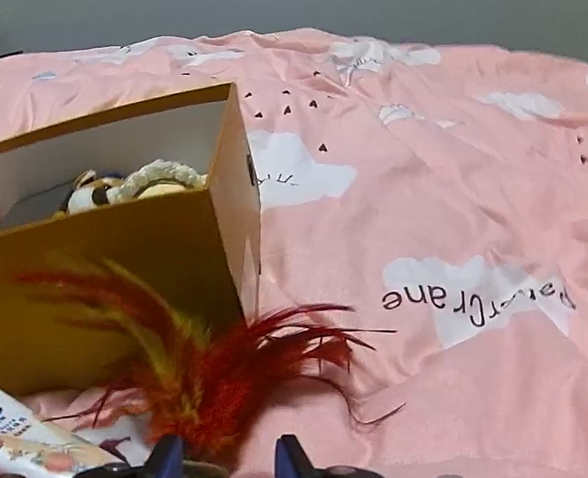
What is the depth value of the point at column 203, row 226? In millimetres, please.
234 mm.
Which is the more distant of the point at column 372, row 110 and the point at column 434, row 207?
The point at column 372, row 110.
Has the point at column 353, row 54 got more than 500 mm of space between it and the camera?
Yes.
What's the distance from my viewpoint to the point at column 556, row 125? In millimetres, please.
681 mm.
Check whether the point at column 563, row 146 lies at a greater depth than the point at column 65, row 125.
Yes.
